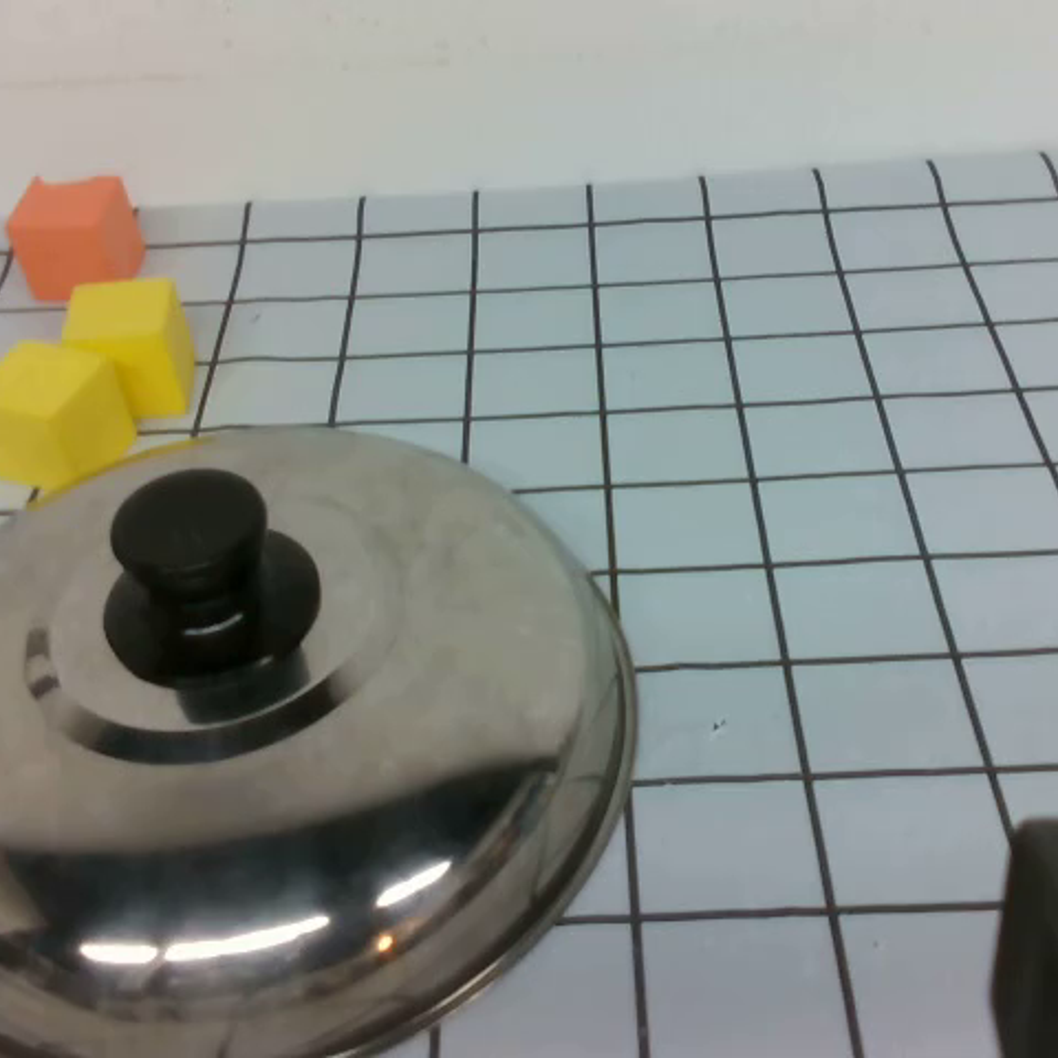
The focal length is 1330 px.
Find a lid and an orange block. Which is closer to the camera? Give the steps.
Lid: at (252, 748), depth ≈ 35.1 cm
Orange block: at (76, 232), depth ≈ 54.7 cm
Compare the depths: 35.1 < 54.7
Closer: lid
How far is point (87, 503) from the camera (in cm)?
43.9
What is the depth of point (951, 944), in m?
0.35
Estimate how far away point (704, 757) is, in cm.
39.6
